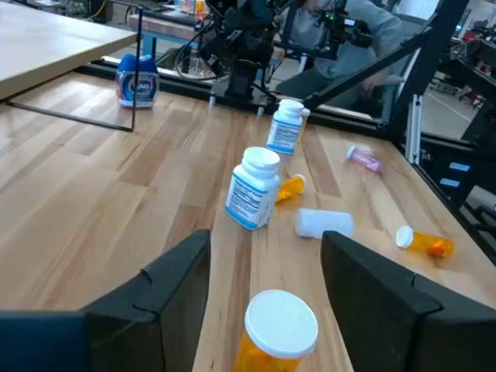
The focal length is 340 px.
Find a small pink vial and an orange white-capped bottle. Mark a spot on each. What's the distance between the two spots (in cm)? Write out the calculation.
Small pink vial: pixel (360, 156), depth ≈ 61.2 cm
Orange white-capped bottle: pixel (412, 241), depth ≈ 40.7 cm
Difference across the image ≈ 12.3 cm
Depth difference = 61.2 - 40.7 = 20.5 cm
Distance = √(difference across the image² + depth difference²) = √(12.3² + 20.5²) = 23.9 cm
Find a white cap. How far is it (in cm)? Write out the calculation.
Location: (279, 316)
Edges: (245, 324), (317, 324)
Span in pixels = 317 - 245 = 72 px
Actual span ≈ 4.5 cm
Distance = focal length · actual span / span in pixels = 340 · 4.5 / 72 = 21.2 cm
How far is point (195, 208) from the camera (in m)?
0.394
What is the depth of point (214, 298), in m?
0.289
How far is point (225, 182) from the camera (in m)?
0.460
